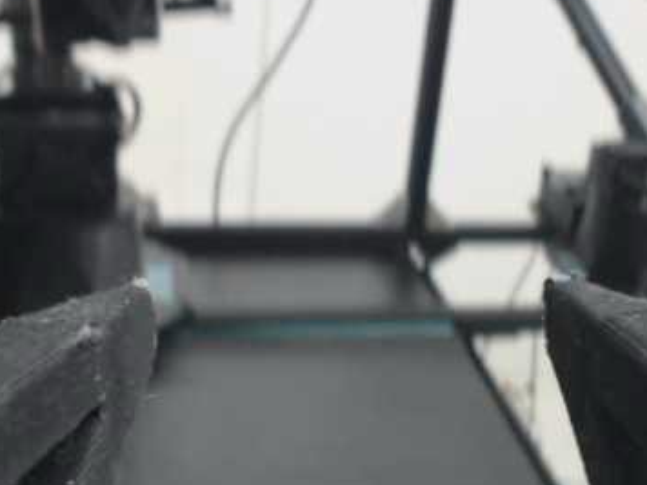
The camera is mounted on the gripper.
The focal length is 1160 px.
Compare the depth of pixel (340, 242) and pixel (378, 367); which is closer to the camera? Answer: Pixel (378, 367)
How far into the scene is pixel (55, 295), counting from the camera? A rough figure will do. Answer: Roughly 0.81 metres
What's the difference between how far pixel (93, 215) is and how far pixel (95, 307) is from the camera? A rough figure will do. Answer: Roughly 0.67 metres
Guess how far pixel (522, 19) is from the lens. A rough figure will do. Answer: Roughly 1.79 metres
What depth would a depth sensor at the camera report for pixel (640, 244)? A rough figure will do. Answer: Roughly 0.94 metres
